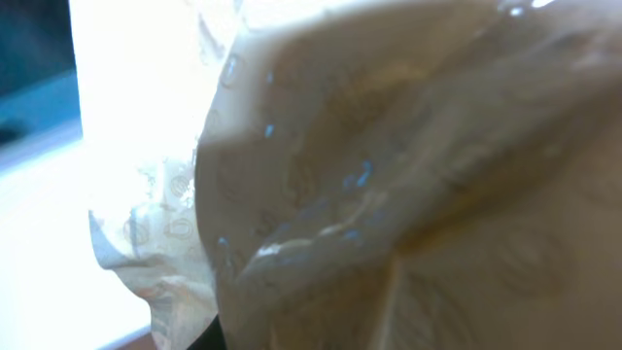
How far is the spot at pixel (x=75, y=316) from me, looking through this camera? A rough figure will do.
500 millimeters.
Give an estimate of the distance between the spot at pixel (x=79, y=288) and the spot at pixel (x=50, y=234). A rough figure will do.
120 millimeters.
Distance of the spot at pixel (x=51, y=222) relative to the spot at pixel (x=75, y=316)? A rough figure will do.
212 millimeters.
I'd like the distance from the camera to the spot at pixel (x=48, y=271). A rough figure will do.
429 millimeters.
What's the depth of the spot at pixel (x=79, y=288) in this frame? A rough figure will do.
468 millimeters.
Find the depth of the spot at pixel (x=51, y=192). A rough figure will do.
365 millimeters.
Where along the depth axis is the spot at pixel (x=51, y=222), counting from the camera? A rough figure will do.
386 millimeters.
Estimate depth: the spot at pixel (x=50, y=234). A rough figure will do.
395 millimeters.
